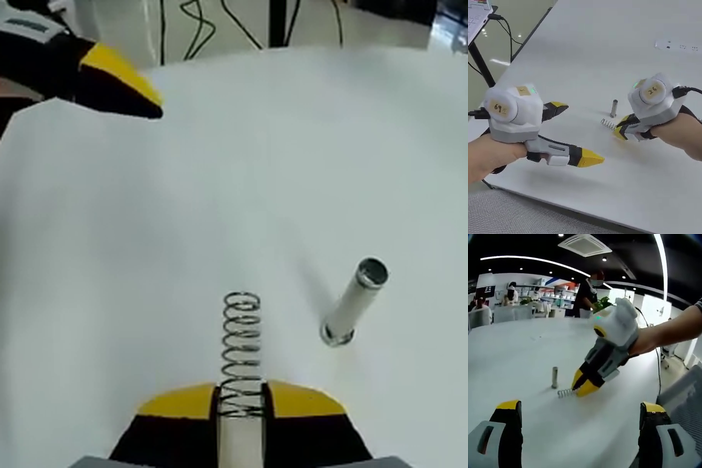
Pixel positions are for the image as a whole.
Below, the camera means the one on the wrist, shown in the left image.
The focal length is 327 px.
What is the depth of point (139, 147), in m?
0.254
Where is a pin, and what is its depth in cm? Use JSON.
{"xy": [356, 301], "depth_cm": 11.5}
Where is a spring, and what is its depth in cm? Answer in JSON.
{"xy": [239, 333], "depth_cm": 15.5}
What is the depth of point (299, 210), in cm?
20.2
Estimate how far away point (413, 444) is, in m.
0.113
